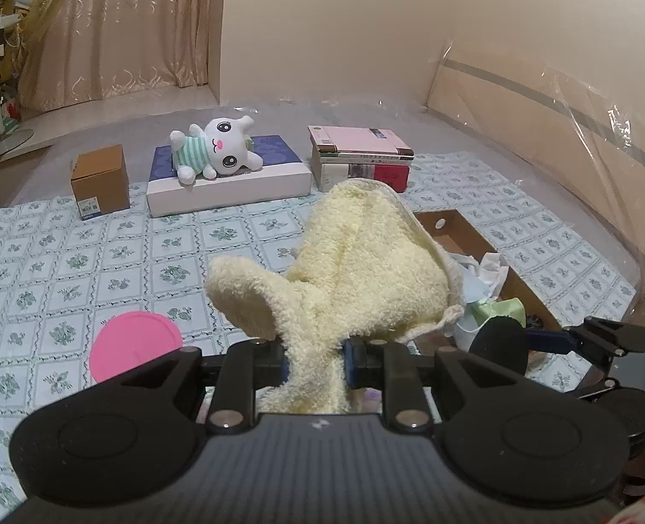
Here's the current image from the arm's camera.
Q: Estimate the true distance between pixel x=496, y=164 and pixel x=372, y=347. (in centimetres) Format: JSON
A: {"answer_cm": 128.2}
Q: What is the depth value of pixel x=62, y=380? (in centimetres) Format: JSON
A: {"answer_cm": 30.0}
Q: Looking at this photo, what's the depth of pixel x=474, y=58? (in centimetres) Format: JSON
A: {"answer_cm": 132.6}
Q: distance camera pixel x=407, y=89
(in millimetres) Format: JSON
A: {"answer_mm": 1607}
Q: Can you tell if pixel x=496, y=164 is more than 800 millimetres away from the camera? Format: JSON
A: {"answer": true}
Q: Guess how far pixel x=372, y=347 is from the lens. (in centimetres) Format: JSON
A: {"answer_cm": 10.6}
